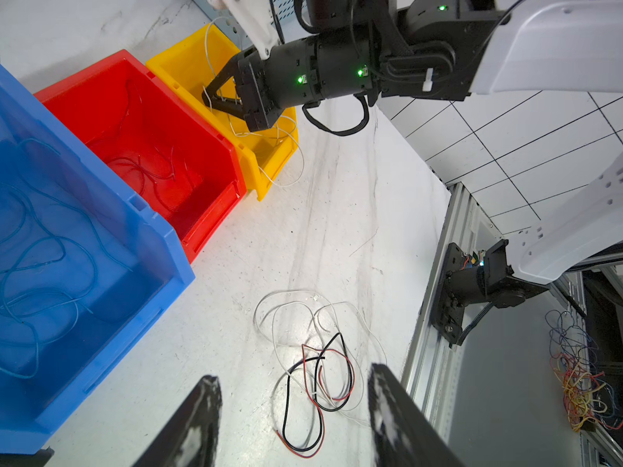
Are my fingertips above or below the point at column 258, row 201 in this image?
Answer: Below
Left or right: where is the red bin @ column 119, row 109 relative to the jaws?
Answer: Left
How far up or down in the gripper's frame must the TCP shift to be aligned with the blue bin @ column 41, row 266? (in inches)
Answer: Down 2in
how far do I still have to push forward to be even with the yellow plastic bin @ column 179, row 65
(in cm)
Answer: 28cm
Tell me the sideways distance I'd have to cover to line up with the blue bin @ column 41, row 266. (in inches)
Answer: Left 9in
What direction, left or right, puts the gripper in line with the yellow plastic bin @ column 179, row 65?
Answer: Left
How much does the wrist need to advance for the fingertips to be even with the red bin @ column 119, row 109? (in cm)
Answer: 25cm
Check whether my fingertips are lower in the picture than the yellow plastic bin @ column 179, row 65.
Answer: Yes
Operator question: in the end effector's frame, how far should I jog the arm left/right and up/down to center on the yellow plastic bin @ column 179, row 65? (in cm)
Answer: Left 11cm, up 11cm
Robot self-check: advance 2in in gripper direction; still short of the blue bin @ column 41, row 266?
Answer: Yes
